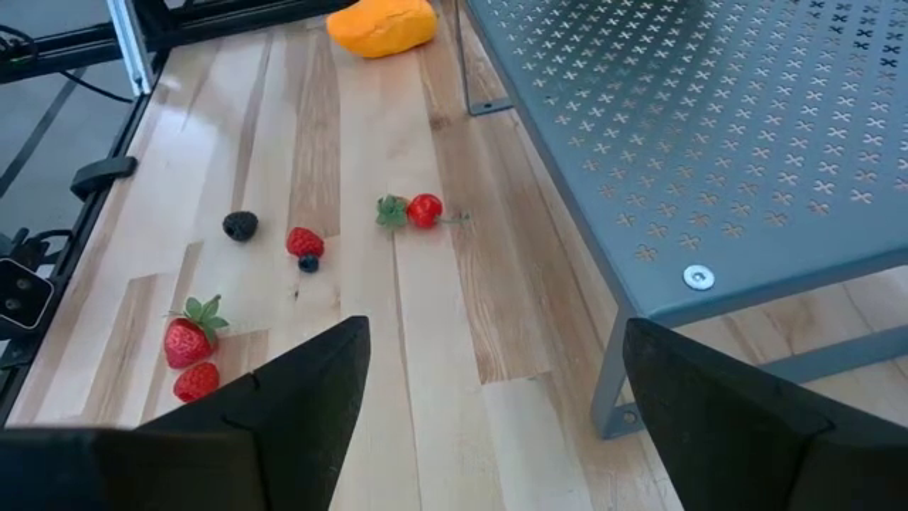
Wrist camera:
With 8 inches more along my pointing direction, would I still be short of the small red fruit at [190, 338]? No
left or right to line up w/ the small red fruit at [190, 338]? Left
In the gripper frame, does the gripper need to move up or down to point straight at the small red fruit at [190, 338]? Down
